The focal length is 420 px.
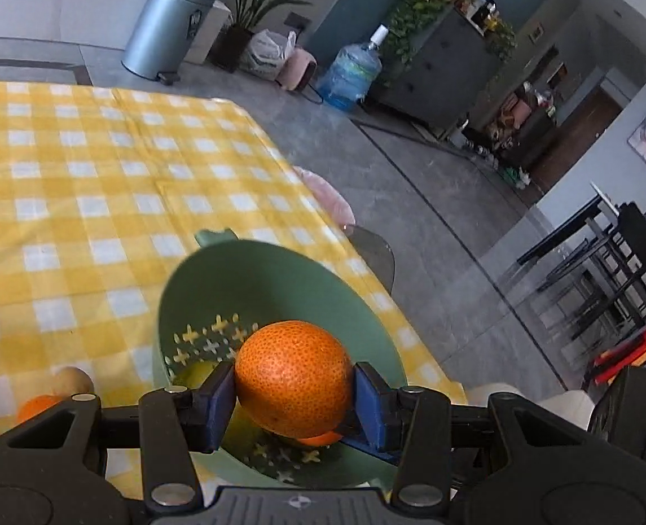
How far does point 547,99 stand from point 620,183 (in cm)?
145.7

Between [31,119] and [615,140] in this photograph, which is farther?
[615,140]

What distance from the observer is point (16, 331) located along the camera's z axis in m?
0.23

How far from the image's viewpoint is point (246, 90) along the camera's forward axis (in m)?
1.87

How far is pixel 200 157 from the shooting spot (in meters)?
0.51

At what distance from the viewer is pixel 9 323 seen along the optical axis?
23.3cm

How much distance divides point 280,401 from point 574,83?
5857 mm

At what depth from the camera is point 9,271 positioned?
10.12 inches

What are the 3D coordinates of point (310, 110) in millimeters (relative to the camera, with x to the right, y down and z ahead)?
(-60, -813, 2156)

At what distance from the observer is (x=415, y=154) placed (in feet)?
9.04

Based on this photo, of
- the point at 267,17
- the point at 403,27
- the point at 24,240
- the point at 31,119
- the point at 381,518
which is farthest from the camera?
the point at 403,27

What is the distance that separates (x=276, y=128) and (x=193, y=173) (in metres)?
1.36

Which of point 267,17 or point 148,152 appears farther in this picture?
point 267,17

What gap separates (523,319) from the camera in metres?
1.98

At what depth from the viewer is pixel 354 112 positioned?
2.59 m

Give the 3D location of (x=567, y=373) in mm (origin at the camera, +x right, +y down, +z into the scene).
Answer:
(1304, 577, 1907)

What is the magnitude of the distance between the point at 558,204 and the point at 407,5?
2662 mm

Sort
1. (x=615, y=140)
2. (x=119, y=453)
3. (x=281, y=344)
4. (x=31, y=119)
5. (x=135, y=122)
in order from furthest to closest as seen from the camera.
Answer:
(x=615, y=140) → (x=135, y=122) → (x=31, y=119) → (x=119, y=453) → (x=281, y=344)

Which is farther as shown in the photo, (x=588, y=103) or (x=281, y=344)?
(x=588, y=103)

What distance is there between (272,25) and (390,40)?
784mm

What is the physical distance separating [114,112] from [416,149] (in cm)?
264.9

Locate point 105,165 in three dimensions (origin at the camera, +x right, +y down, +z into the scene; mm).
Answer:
(-228, -104, 395)

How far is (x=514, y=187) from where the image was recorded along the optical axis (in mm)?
4540
